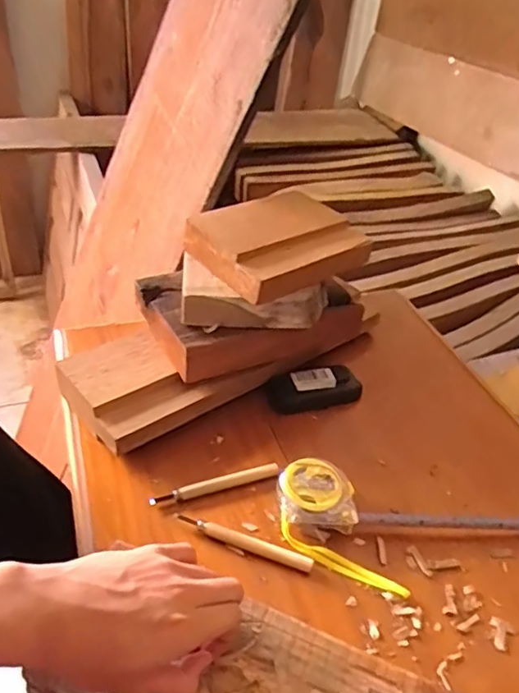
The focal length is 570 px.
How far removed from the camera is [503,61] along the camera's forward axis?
1.400 meters

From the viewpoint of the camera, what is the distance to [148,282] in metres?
0.660

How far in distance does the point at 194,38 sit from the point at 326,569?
72.3 cm

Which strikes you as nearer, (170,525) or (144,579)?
(144,579)

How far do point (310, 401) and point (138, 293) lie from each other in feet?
0.771

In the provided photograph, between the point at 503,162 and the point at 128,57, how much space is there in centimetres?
113.0

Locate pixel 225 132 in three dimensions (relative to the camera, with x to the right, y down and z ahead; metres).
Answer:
(-0.039, -0.251, 0.675)

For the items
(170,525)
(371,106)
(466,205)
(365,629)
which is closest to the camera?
(365,629)

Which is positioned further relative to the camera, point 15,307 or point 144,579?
point 15,307

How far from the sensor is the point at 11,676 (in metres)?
1.029

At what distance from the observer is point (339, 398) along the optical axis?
0.658 m

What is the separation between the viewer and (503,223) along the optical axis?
4.489ft

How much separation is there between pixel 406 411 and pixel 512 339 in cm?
49.9

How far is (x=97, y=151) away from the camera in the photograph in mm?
1465

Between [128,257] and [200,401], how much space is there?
1.195ft

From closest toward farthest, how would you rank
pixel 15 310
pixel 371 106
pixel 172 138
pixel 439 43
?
1. pixel 172 138
2. pixel 439 43
3. pixel 371 106
4. pixel 15 310

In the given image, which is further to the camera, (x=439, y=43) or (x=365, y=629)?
(x=439, y=43)

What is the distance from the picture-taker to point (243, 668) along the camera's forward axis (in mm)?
388

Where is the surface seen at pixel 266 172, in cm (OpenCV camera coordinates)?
(1.8, -45.9, 151.0)

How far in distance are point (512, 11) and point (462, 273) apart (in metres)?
0.696

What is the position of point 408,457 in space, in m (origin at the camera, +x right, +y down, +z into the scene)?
(0.162, 0.120, 0.613)

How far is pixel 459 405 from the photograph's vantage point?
69.4 centimetres

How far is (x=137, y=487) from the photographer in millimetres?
547
